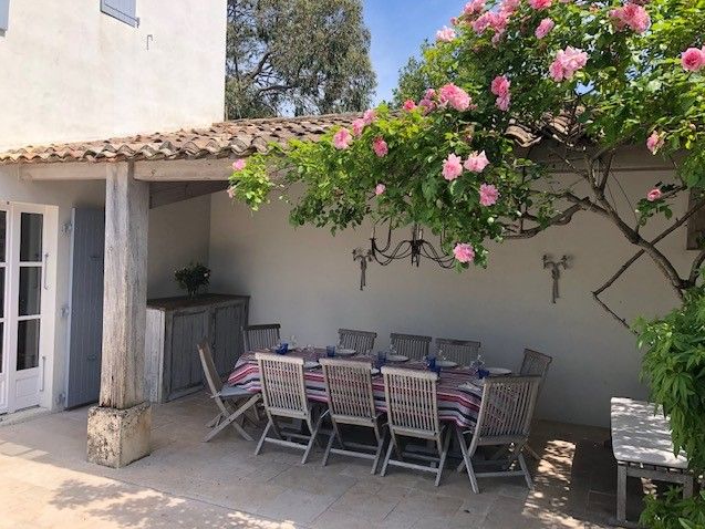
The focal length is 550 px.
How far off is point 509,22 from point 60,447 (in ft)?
17.9

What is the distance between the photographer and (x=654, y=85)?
2.79 metres

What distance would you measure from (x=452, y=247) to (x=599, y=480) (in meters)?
3.13

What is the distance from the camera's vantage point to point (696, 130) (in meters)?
2.79

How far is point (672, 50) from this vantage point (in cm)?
300

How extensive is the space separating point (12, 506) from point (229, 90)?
48.0ft

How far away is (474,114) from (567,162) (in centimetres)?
101

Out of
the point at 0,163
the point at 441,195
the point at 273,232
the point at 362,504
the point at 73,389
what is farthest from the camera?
the point at 273,232

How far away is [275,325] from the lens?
7345 mm

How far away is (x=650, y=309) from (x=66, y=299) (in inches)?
273

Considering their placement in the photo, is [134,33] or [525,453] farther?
[134,33]

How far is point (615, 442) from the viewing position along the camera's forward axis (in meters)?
4.19

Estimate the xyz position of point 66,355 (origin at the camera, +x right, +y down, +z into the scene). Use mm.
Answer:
(-3401, 1087, 6613)

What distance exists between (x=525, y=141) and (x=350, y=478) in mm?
3210

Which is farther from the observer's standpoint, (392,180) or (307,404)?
(307,404)

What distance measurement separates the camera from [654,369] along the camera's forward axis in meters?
2.22

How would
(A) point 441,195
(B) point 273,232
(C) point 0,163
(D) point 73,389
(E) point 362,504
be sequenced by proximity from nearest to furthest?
(A) point 441,195 < (E) point 362,504 < (C) point 0,163 < (D) point 73,389 < (B) point 273,232

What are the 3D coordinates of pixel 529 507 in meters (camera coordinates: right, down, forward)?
(1.42, 1.95, 4.45)

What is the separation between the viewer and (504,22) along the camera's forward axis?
3.33m

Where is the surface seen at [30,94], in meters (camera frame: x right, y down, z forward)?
(-3.51, -1.85, 6.05)

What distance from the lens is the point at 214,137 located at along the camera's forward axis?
5.08m

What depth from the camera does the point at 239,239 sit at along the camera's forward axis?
9150 millimetres

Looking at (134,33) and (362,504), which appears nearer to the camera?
(362,504)
